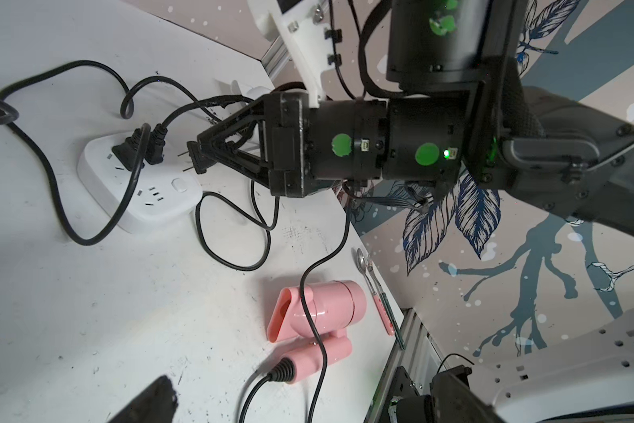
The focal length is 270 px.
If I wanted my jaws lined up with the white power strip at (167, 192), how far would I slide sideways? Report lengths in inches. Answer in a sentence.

Taken left-right from the claw, the white power strip at (167, 192) is located 5.8 in to the left.

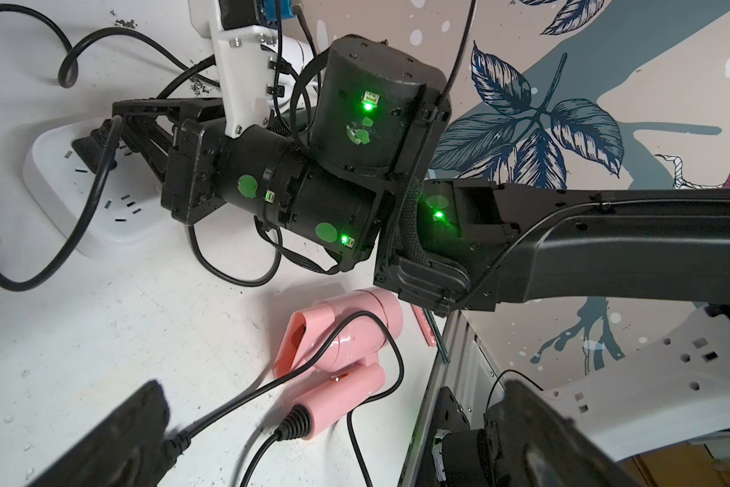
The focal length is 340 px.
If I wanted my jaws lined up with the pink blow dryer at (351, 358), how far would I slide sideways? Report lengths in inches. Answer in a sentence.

Taken left-right from the claw, the pink blow dryer at (351, 358) is located 0.8 in to the right.

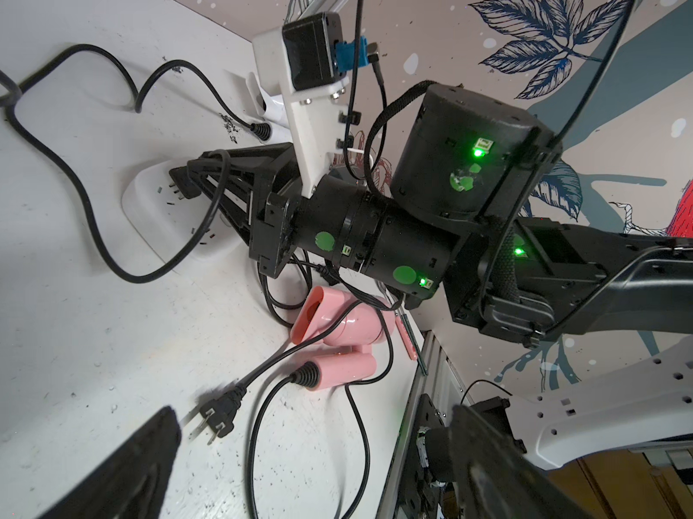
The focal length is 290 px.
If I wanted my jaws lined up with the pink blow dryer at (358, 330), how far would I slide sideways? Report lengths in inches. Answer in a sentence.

Taken left-right from the claw, the pink blow dryer at (358, 330) is located 2.2 in to the right.

